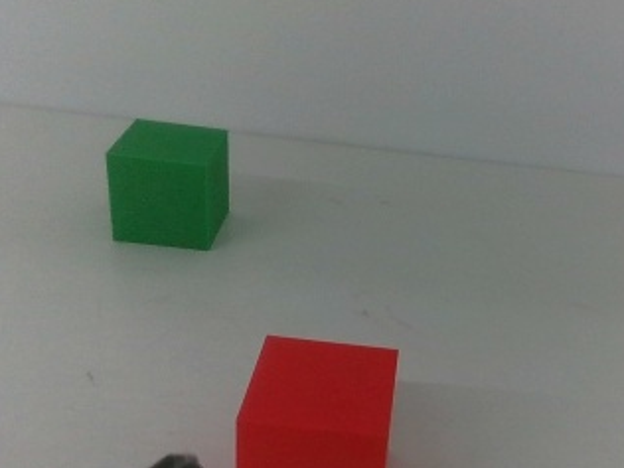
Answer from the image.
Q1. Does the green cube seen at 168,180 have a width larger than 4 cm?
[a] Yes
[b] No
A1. [a]

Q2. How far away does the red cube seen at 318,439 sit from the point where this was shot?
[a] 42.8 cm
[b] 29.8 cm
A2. [b]

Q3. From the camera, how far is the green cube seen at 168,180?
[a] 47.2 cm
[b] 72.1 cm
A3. [a]

